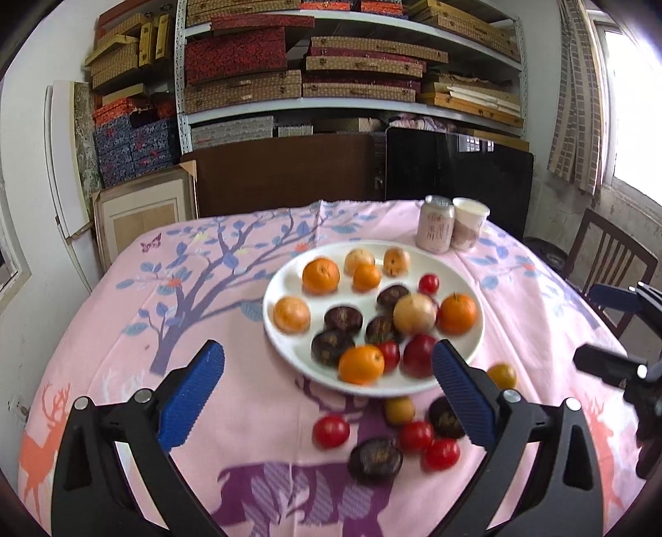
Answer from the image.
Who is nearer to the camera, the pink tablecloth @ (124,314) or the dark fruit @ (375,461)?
dark fruit
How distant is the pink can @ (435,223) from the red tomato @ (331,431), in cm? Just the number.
36
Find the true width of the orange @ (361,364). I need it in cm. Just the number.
4
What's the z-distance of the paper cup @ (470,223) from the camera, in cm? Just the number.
39
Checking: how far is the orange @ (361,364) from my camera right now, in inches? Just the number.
8
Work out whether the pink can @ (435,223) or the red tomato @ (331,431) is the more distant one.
pink can
